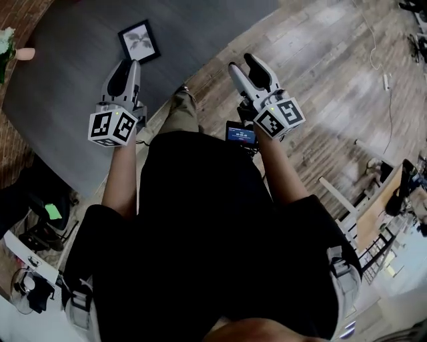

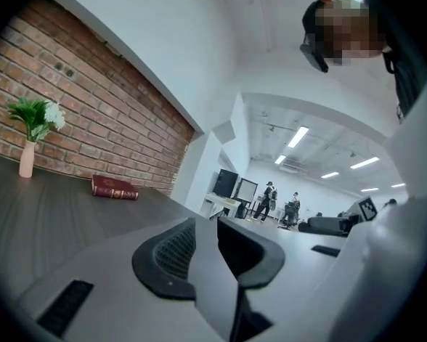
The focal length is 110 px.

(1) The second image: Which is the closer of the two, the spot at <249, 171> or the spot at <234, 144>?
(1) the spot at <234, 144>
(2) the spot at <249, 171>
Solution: 1
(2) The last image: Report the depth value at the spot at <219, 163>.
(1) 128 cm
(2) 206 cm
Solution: 2
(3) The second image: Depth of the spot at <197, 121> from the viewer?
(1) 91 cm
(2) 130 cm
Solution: 1
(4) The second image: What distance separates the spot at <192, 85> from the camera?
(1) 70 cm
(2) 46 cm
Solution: 1
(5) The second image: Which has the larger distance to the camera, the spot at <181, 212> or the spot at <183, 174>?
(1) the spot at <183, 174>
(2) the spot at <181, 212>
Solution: 1
